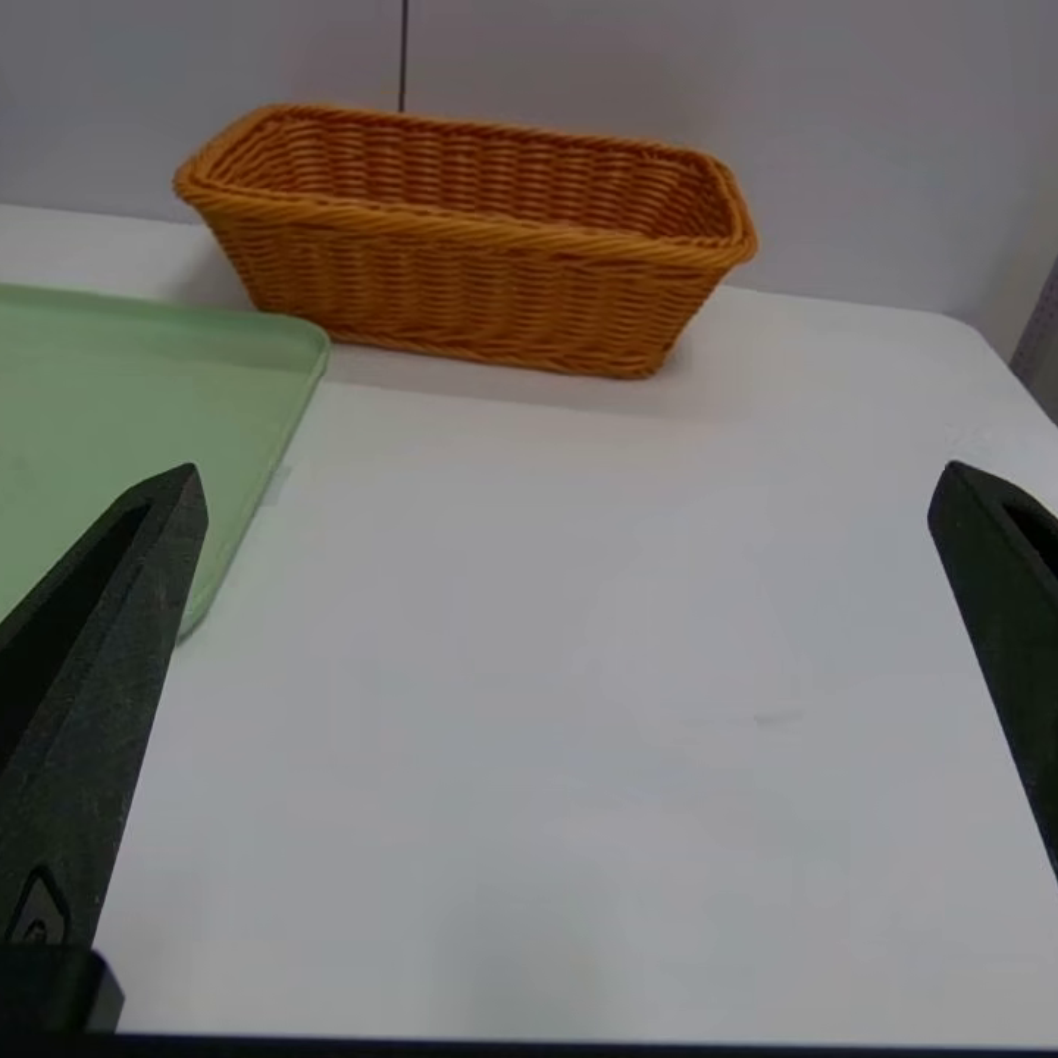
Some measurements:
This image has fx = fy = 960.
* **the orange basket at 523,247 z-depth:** 17.7 in.
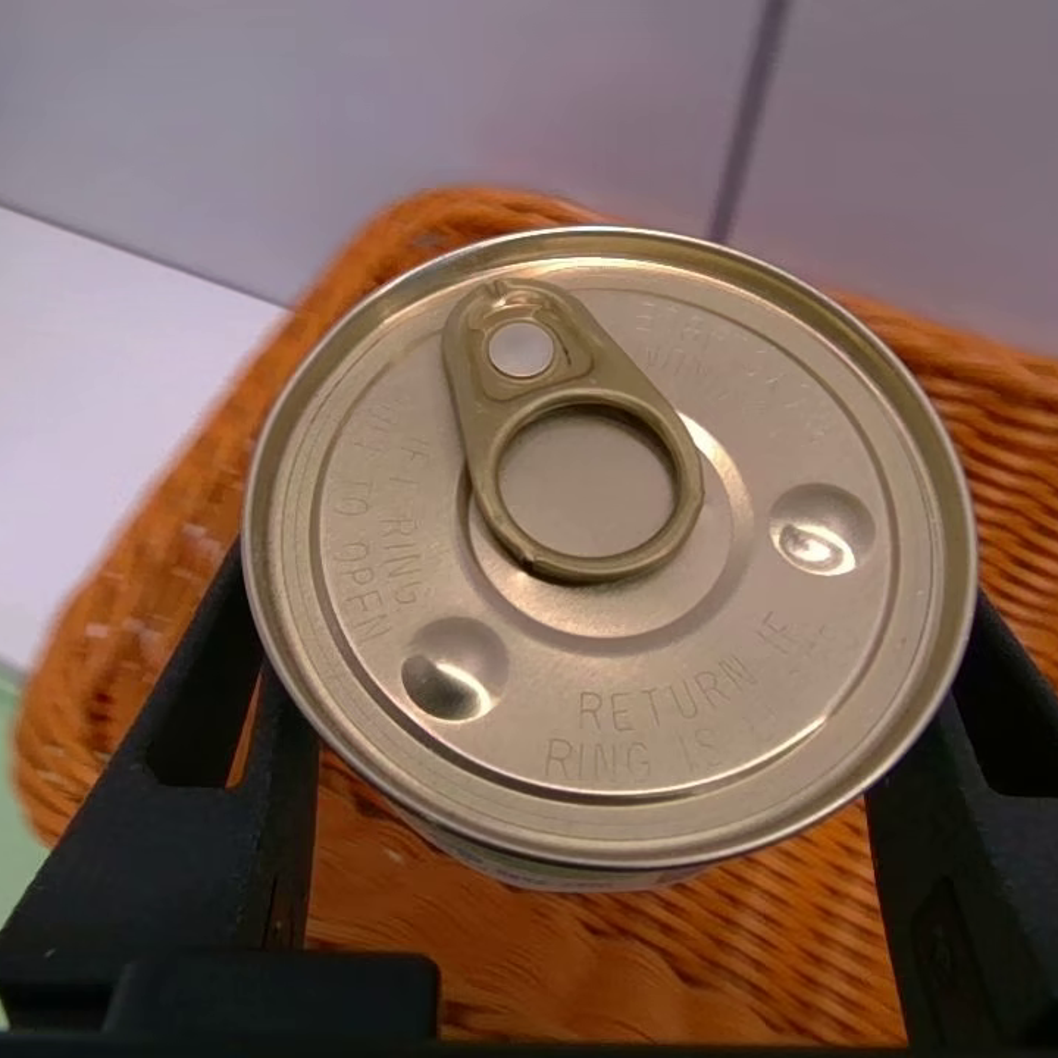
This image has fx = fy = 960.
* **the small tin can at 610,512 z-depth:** 3.4 in.
